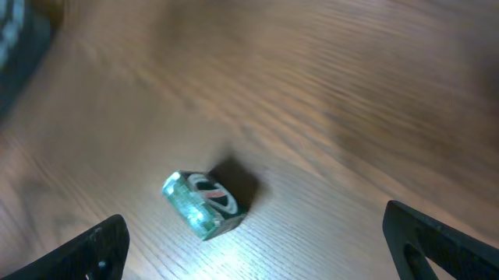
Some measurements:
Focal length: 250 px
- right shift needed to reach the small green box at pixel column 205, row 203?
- no
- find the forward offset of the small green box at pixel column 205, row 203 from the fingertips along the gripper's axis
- That'd be 0.096 m.
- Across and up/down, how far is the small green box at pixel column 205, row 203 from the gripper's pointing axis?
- Shift 0.035 m left and 0.064 m down.
